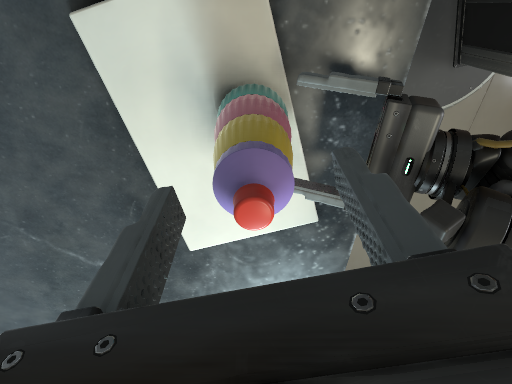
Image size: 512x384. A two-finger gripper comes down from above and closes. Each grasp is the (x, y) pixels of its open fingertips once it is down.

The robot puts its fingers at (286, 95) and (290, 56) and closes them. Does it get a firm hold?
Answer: No

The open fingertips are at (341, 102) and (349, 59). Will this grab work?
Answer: Yes

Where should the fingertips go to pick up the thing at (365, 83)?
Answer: [[339, 100], [345, 60]]

